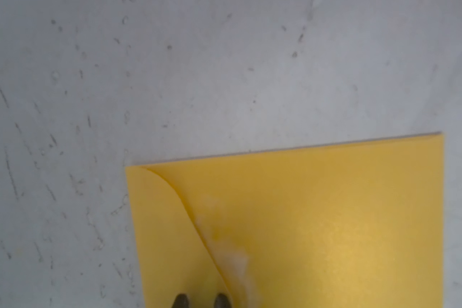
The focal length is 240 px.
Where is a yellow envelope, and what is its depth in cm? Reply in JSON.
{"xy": [308, 230], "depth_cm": 8.8}
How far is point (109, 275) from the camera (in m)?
0.104
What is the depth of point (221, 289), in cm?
9.5
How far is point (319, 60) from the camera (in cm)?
8.1
